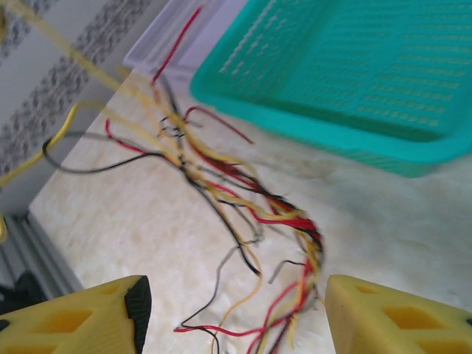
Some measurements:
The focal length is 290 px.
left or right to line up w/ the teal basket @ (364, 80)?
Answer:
right
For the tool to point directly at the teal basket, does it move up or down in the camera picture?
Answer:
up
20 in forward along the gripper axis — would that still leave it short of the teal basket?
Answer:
no
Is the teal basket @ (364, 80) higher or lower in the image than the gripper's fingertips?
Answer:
higher
